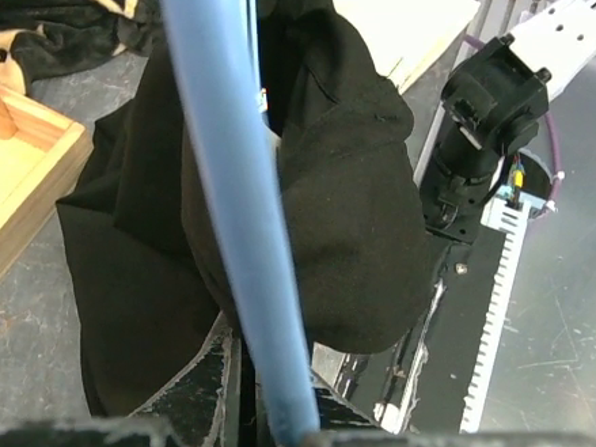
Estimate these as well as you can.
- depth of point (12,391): 434 millimetres
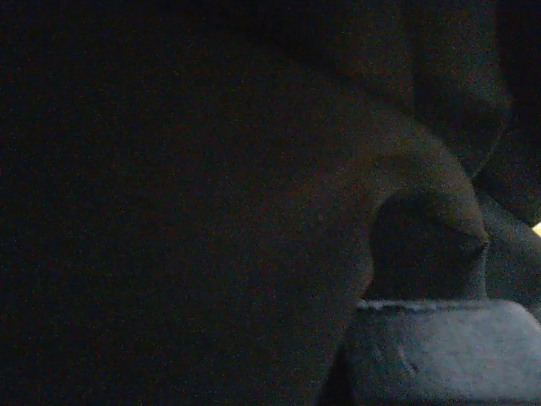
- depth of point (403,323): 33 millimetres
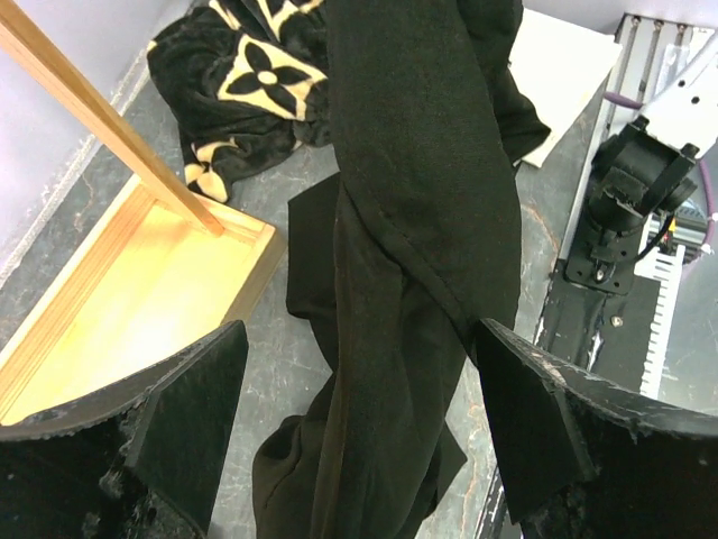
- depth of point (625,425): 62 millimetres
